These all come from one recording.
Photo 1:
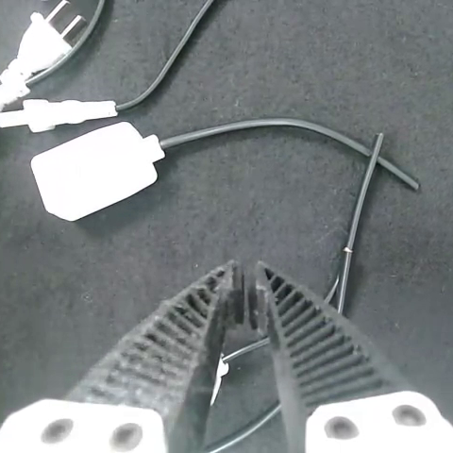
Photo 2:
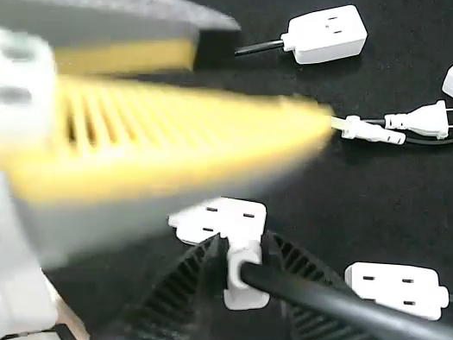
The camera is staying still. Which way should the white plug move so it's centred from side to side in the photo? left
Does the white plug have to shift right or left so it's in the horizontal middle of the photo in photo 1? right
